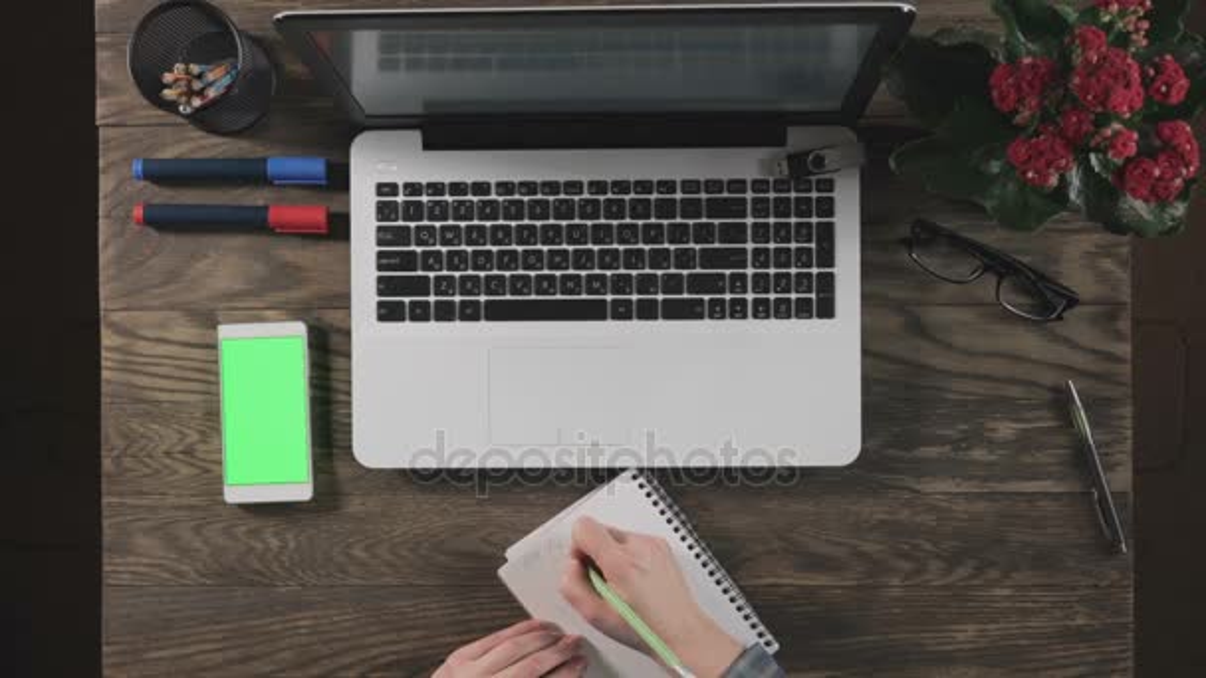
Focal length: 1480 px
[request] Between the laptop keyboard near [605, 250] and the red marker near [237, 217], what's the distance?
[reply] 28.1 cm.
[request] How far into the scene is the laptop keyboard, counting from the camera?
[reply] 109.3 cm.
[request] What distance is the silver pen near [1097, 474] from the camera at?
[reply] 110.7 cm.
